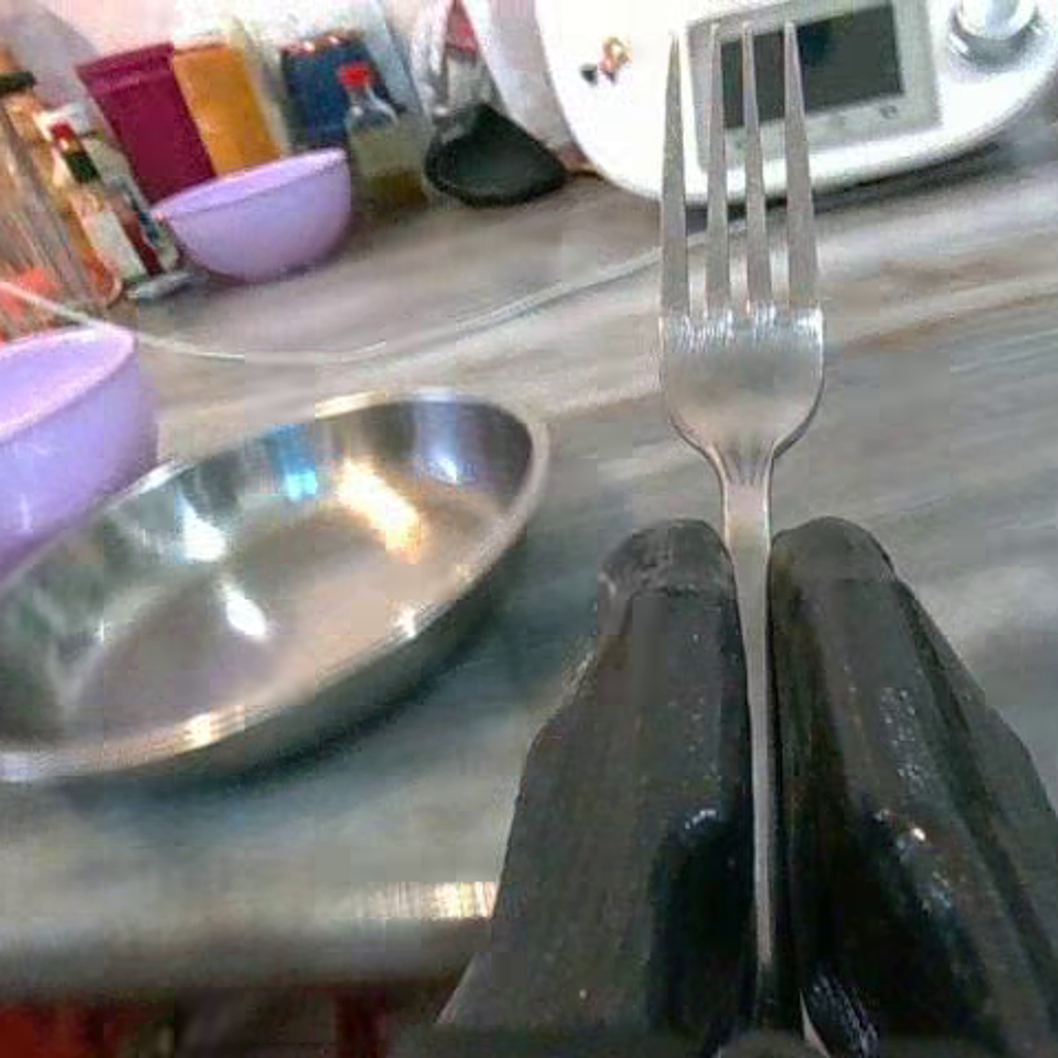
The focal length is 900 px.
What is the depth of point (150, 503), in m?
0.267
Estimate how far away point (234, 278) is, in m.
0.619
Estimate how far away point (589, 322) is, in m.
0.391
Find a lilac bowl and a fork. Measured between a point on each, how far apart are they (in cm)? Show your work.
Lilac bowl: at (263, 221), depth ≈ 59.1 cm
Fork: at (743, 364), depth ≈ 12.2 cm
Gap across the image ≈ 32.4 cm
Depth gap = 59.1 - 12.2 = 46.9 cm
Straight-line distance = √(gap across the image² + depth gap²) = √(32.4² + 46.9²) = 57.0 cm
